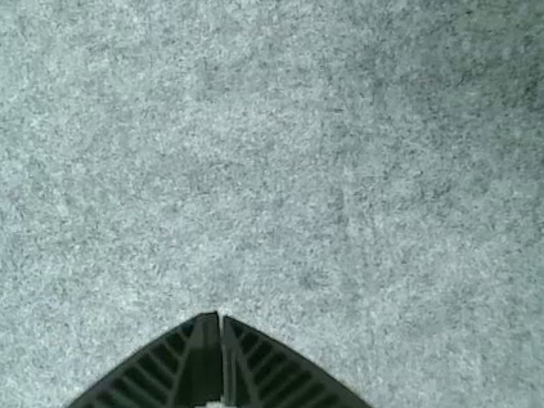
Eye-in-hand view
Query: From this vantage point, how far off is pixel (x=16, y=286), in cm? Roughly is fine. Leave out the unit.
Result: 27
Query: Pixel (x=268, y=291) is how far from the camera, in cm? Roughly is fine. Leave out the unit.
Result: 25
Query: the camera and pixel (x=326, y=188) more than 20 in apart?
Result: nope
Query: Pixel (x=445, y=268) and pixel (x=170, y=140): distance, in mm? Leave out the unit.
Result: 128
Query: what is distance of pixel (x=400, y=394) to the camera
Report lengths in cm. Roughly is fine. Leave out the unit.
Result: 25
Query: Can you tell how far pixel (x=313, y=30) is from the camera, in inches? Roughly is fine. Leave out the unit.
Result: 10
